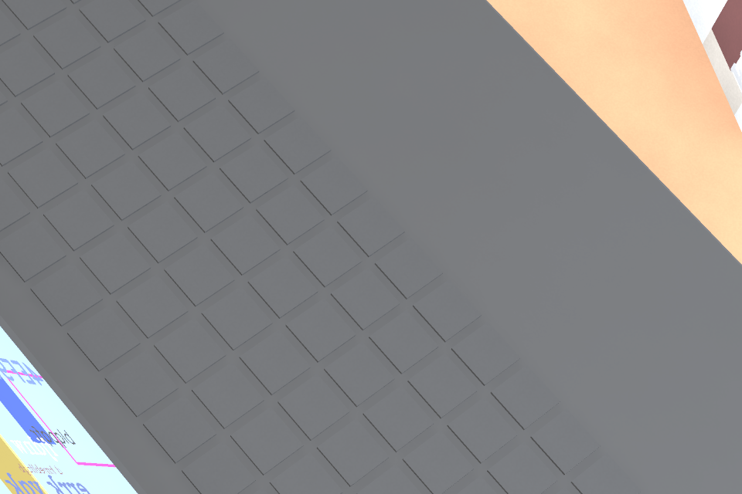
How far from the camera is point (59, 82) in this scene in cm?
65.5

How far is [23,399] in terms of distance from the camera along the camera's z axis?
0.564 meters

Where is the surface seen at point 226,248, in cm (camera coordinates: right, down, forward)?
(-4.6, 0.0, 63.6)

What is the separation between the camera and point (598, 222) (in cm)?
66.7

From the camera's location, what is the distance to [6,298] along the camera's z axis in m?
0.615

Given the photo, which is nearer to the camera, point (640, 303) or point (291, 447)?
point (291, 447)

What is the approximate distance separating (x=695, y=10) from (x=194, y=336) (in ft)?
0.767

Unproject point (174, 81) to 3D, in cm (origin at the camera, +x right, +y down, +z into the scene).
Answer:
(-6.6, -5.5, 66.3)

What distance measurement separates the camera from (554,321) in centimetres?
64.6

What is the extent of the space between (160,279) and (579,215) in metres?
0.144

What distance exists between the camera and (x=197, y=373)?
613mm

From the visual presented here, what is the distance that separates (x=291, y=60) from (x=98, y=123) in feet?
0.234

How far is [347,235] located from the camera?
0.647m

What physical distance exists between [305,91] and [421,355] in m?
0.104

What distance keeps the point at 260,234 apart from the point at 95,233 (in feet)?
0.173

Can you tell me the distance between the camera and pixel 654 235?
668 mm

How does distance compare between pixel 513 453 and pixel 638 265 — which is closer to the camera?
pixel 513 453

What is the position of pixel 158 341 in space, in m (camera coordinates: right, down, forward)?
(-0.066, 0.030, 0.617)

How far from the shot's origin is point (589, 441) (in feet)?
2.054

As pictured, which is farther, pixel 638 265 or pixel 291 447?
pixel 638 265
